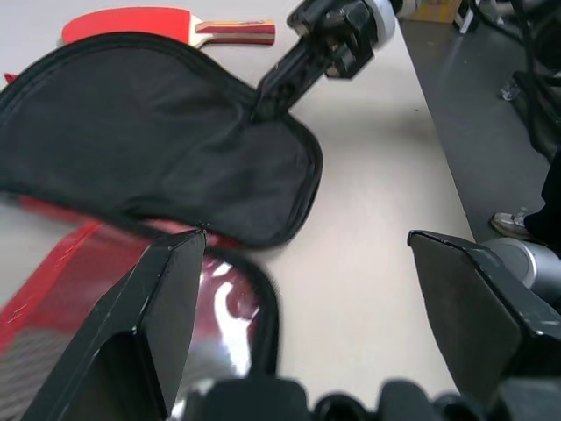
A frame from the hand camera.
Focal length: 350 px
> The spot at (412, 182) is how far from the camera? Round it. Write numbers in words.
thirty-one centimetres
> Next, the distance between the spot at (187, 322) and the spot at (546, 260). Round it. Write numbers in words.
thirty-seven centimetres
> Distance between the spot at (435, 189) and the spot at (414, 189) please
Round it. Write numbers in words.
two centimetres
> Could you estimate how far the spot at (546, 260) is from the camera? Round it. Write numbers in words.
thirty-three centimetres
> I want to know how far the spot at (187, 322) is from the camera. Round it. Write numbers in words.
eight centimetres
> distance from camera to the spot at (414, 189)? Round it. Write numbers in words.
thirty-one centimetres
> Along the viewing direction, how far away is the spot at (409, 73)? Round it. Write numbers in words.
forty-three centimetres
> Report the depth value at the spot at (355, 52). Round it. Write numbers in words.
twenty-seven centimetres
